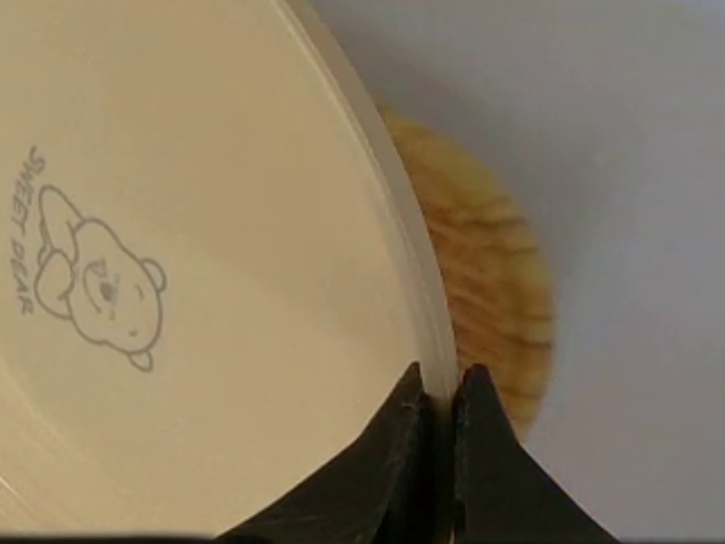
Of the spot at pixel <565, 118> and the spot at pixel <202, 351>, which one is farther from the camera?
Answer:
the spot at pixel <565, 118>
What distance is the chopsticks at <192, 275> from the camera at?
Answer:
I can't spot any chopsticks.
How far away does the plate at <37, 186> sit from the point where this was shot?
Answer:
0.190 m
